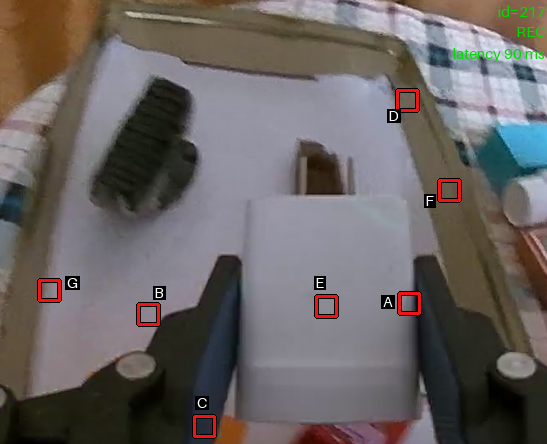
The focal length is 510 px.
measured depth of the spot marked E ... 108 mm
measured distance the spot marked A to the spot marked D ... 228 mm
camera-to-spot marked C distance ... 82 mm
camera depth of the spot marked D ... 307 mm
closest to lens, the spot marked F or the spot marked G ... the spot marked G
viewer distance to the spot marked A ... 107 mm
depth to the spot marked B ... 215 mm
